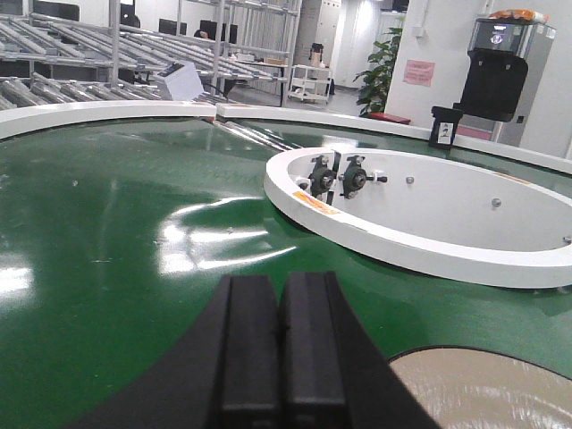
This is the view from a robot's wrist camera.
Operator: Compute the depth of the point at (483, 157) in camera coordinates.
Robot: Approx. 55.2 in.
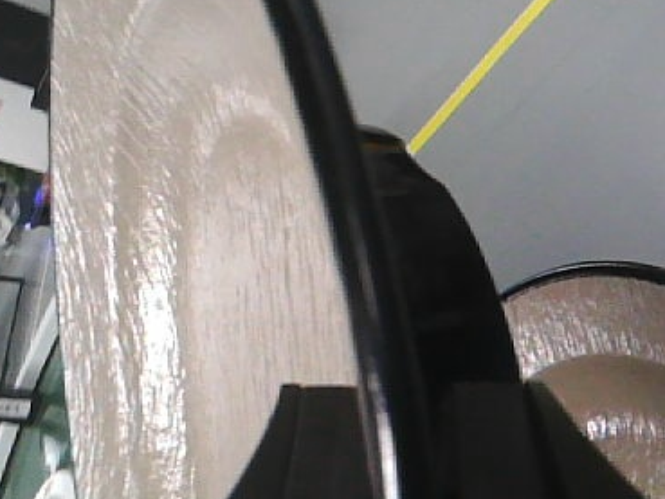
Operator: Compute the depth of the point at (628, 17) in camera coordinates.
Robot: Approx. 67.2 in.
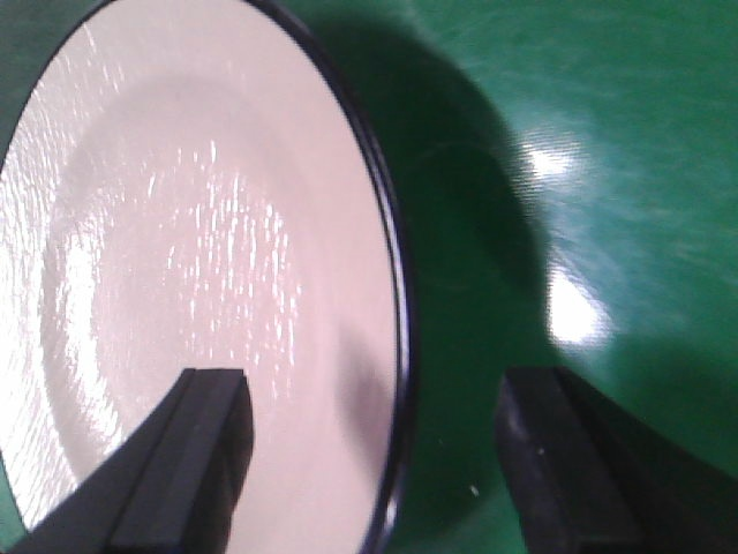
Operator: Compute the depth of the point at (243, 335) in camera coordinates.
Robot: Approx. 7.6 in.
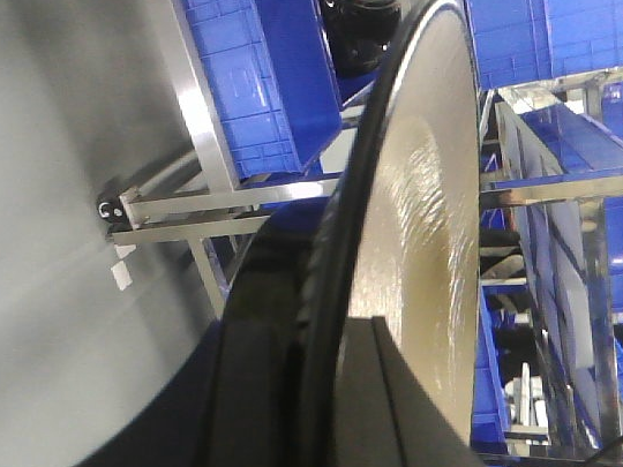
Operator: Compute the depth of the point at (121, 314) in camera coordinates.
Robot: Approx. 54.5 in.
